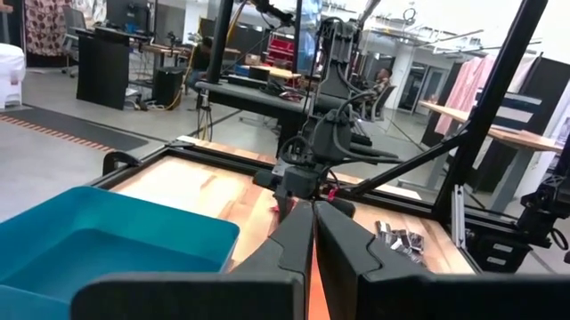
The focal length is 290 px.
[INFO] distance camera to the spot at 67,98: 389 cm
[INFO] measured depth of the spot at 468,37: 426 cm
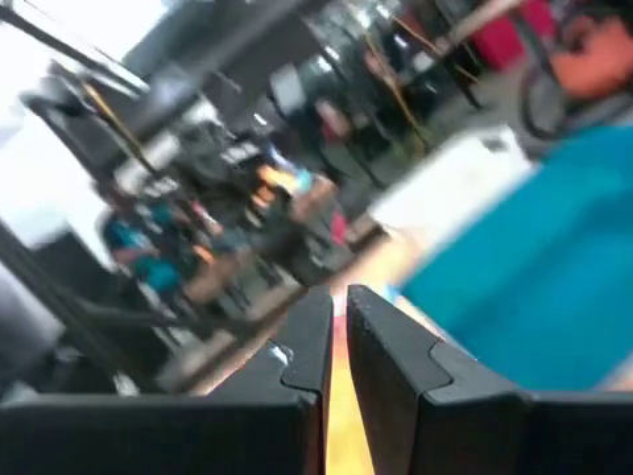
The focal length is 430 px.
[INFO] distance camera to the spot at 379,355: 8 cm
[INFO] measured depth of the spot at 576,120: 259 cm
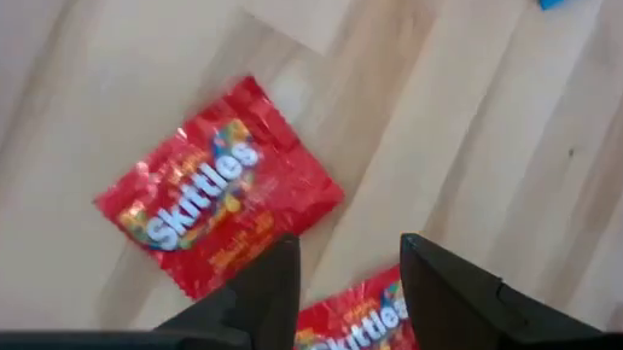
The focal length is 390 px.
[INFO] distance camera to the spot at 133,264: 17 cm
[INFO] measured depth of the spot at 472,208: 21 cm
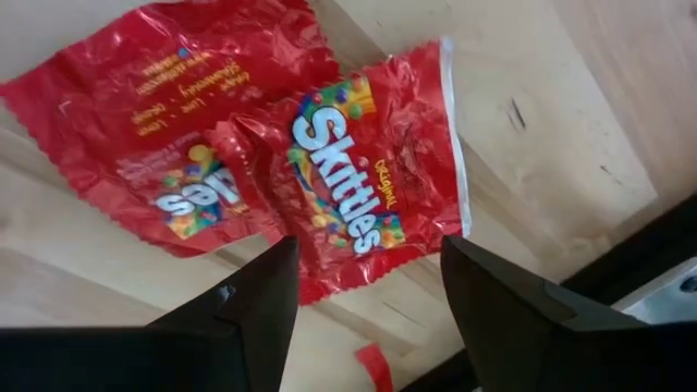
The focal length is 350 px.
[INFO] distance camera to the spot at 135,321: 15 cm
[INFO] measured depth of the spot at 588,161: 14 cm
